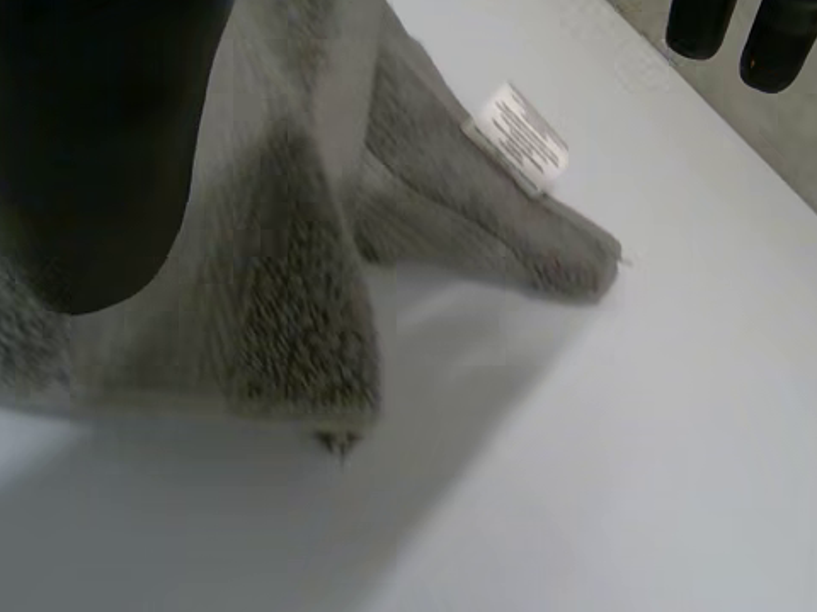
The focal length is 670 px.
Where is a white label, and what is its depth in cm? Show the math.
Pixel: (508, 128)
Endpoints: (486, 107), (557, 178)
Size in the image = sqrt((557 - 486)**2 + (178 - 107)**2) = 100 px
Actual size ~ 4.6 cm
Distance from the camera = focal length * actual size / size in the image = 670 * 4.6 / 100 = 30.8 cm
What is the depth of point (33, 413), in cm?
14.4
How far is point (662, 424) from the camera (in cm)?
27.7
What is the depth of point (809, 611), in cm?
26.7
